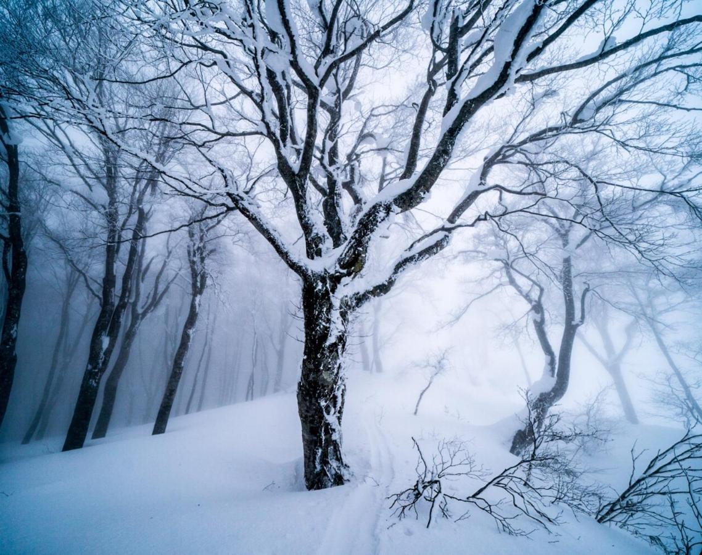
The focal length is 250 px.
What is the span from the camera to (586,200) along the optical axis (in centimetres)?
584

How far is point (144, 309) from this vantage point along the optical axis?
9641 millimetres

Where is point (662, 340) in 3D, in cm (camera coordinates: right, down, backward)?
(1783, 359, -1460)

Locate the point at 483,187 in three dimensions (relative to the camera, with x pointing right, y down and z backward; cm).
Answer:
(219, -149, -420)

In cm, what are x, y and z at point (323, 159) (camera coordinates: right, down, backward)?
(-49, -209, -452)

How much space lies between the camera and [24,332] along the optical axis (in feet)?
89.8

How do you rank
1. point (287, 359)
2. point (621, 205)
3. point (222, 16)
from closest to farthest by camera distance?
point (222, 16)
point (621, 205)
point (287, 359)

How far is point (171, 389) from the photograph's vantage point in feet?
26.1

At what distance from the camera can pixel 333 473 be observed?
3504mm

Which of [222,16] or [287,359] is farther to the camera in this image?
[287,359]

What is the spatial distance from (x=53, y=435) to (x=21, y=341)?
54.8 feet

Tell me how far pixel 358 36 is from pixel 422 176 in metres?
2.48

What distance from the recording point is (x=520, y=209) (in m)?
3.53

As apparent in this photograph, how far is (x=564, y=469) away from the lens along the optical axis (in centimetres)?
477

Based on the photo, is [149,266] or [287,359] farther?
[287,359]

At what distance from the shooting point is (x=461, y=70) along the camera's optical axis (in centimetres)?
321

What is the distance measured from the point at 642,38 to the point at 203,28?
5.06 meters

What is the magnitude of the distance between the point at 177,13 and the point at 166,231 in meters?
2.71

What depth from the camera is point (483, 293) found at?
968 centimetres

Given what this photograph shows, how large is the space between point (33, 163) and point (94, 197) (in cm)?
287

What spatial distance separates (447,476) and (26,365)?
147 feet

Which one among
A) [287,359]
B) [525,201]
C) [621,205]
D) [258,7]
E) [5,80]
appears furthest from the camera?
[287,359]

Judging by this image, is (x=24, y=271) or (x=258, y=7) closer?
(x=258, y=7)
